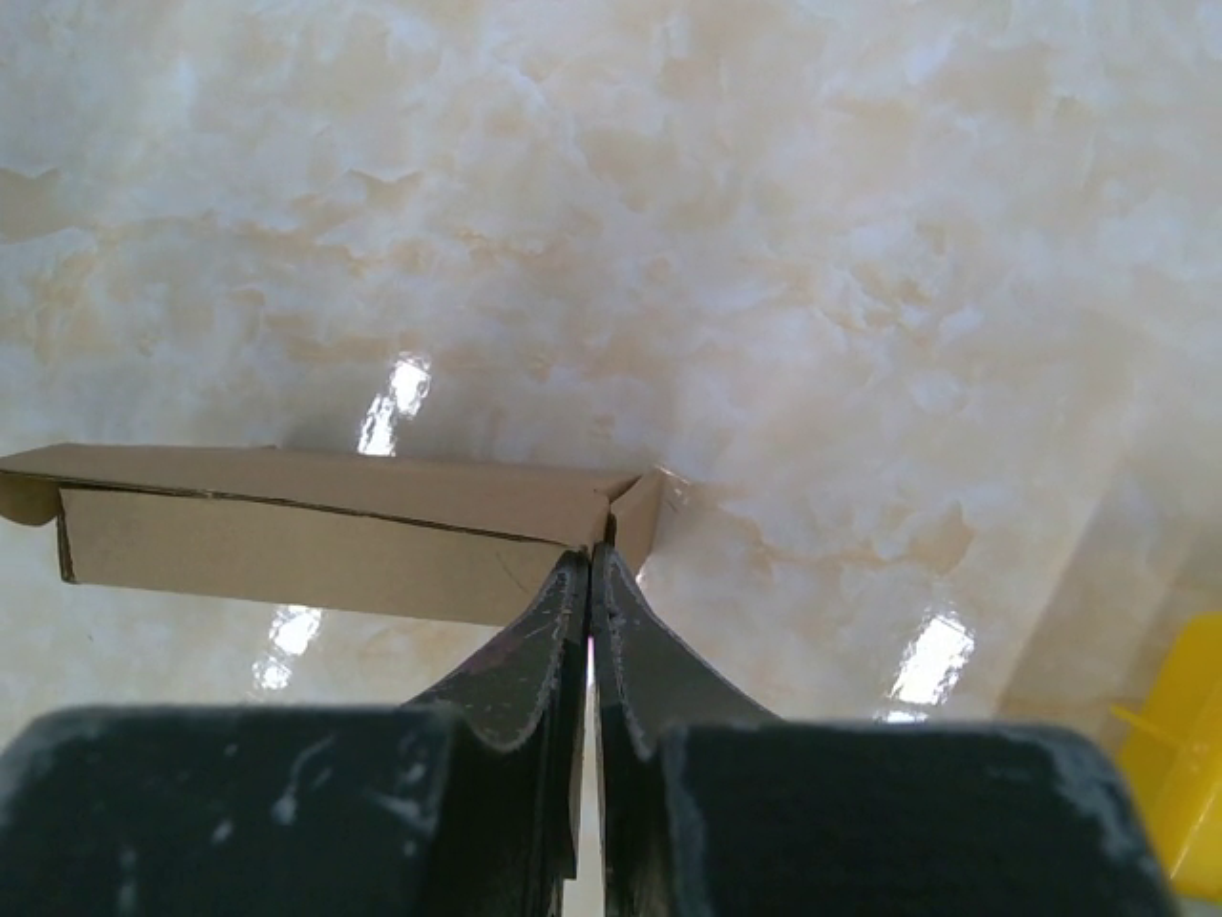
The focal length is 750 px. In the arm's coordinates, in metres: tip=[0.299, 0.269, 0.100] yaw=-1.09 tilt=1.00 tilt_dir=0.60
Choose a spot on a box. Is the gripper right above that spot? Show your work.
Box: pixel (363, 533)
Where the gripper would land: (646, 560)
Gap right in the image ≈ -0.051 m
Gap up in the image ≈ 0.006 m
Image right, in the arm's axes = (cos(yaw), sin(yaw)) = (cos(-1.09), sin(-1.09)) = (0.462, -0.887)
Image up, in the arm's axes = (-sin(yaw), cos(yaw)) = (0.887, 0.462)
Move = gap right * image right + gap up * image up = -0.051 * (0.462, -0.887) + 0.006 * (0.887, 0.462) = (-0.018, 0.048) m
New position = tip + move = (0.299, 0.269) + (-0.018, 0.048) = (0.281, 0.317) m
Length of the move = sqrt((-0.018)^2 + 0.048^2) = 0.051 m
Lined up (within 0.02 m)? 0.051 >= 0.02, so no
